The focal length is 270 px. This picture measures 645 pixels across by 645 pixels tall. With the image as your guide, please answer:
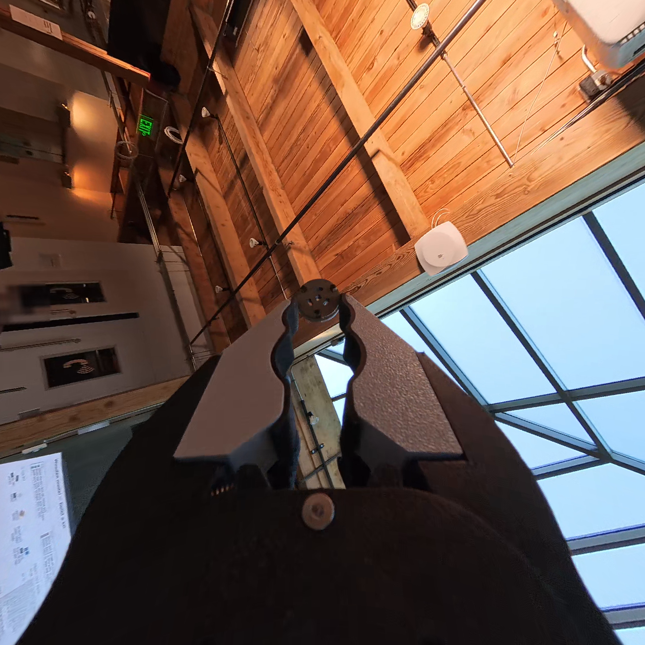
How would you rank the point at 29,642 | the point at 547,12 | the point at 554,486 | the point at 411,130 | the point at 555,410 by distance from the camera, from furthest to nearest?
the point at 554,486
the point at 555,410
the point at 411,130
the point at 547,12
the point at 29,642

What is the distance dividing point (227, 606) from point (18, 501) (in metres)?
0.786

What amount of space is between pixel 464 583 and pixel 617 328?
11.651 ft

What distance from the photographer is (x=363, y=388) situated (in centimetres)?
8.1

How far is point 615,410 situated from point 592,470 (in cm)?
94.1

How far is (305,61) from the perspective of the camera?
274.4 centimetres

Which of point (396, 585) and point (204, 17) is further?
point (204, 17)

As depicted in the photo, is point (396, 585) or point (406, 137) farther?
point (406, 137)

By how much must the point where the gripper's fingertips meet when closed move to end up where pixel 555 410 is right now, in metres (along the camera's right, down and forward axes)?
(2.699, 1.028, 2.985)

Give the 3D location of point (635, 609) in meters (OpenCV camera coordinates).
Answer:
(3.564, 3.270, 3.079)

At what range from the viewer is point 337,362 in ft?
13.482

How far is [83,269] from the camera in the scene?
4.349 meters

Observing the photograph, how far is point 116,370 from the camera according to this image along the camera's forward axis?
13.469ft

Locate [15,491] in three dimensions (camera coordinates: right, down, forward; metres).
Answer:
(-0.578, 0.319, 0.510)

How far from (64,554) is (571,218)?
2590 millimetres

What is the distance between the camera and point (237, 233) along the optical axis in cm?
410.7

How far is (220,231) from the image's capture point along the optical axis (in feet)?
12.868

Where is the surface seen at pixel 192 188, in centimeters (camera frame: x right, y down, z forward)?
(-235.0, -243.6, 491.1)

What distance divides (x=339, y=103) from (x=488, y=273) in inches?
84.68

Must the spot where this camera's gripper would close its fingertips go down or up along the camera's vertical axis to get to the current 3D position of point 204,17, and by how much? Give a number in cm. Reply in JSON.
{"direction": "up", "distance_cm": 407.9}

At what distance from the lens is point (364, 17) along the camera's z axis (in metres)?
2.259

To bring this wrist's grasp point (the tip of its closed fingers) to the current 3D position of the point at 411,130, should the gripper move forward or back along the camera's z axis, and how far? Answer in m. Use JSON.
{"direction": "forward", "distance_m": 1.989}

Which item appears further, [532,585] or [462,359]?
[462,359]

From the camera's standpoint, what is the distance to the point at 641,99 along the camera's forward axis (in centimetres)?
100.0

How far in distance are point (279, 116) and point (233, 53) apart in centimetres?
139.3

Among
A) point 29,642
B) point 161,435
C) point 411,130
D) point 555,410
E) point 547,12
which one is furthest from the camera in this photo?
point 555,410

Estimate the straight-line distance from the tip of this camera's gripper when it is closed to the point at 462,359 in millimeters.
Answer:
3616
